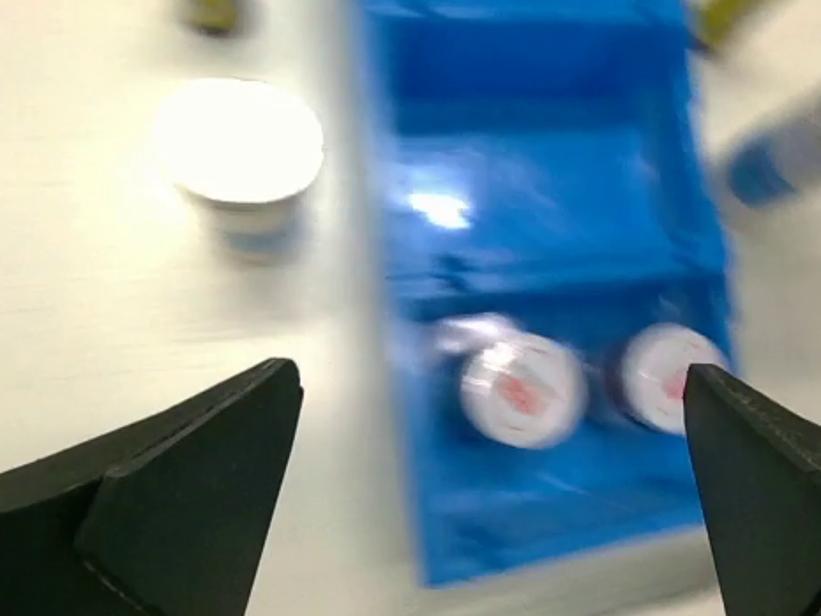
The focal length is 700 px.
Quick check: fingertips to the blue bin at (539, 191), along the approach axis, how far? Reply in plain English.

The approach-axis offset between the TCP and the blue bin at (539, 191) is 290 millimeters.

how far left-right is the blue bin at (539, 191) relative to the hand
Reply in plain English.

The lateral offset of the blue bin at (539, 191) from the gripper fingertips is 22 millimeters to the right.

